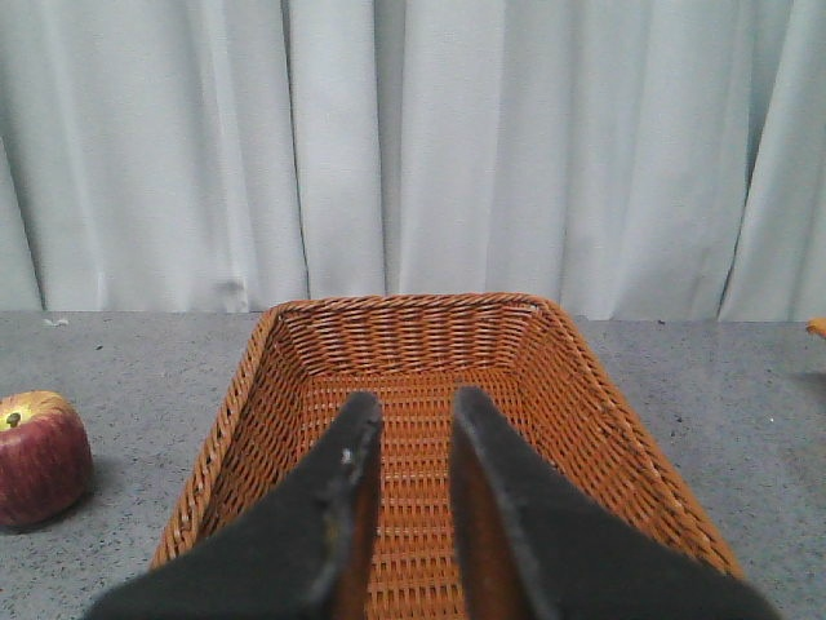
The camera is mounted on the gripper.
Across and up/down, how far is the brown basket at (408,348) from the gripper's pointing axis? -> It's 1 mm right and 164 mm down in the gripper's frame.
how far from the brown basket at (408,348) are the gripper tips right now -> That's about 414 mm.
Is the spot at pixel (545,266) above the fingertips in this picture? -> Yes.
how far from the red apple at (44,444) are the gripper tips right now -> That's about 325 mm.
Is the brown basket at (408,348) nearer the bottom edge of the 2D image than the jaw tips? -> No.
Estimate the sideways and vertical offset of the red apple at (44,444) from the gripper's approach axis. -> The alignment correction needed for the red apple at (44,444) in the gripper frame is 204 mm left and 139 mm down.
